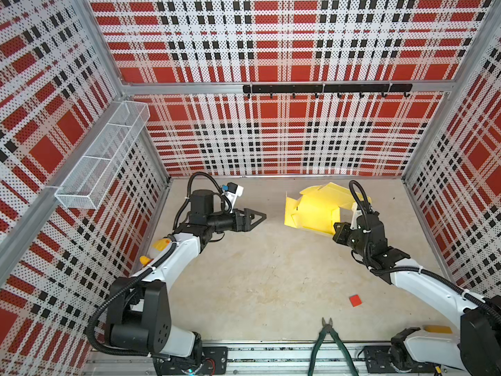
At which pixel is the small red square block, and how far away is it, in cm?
(355, 299), 86.8 cm
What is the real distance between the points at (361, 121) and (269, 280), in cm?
73.7
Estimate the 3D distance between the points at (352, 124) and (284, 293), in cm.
72.9
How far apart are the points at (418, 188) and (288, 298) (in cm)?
80.3
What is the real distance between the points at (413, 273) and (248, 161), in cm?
87.6
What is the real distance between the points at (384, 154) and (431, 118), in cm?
23.0
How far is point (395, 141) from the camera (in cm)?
112.9
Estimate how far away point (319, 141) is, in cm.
114.7
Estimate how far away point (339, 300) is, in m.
0.865
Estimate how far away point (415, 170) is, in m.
1.192
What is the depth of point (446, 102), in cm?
94.2
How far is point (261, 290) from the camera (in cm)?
89.1
